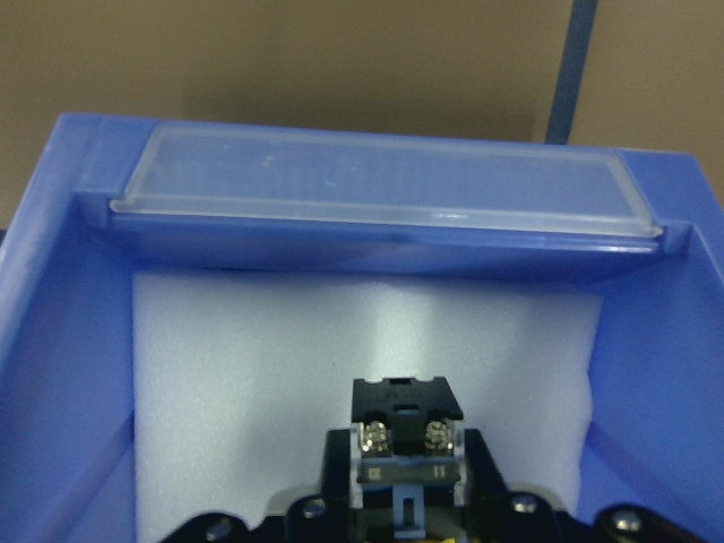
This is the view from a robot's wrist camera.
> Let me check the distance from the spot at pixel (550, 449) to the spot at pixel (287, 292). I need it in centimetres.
11.8 centimetres
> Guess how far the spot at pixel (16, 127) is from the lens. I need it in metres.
0.198 metres
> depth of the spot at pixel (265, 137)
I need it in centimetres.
15.7 centimetres
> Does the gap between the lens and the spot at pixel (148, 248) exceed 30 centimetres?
nope
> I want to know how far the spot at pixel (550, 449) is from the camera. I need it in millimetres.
203 millimetres
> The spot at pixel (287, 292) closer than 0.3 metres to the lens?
yep
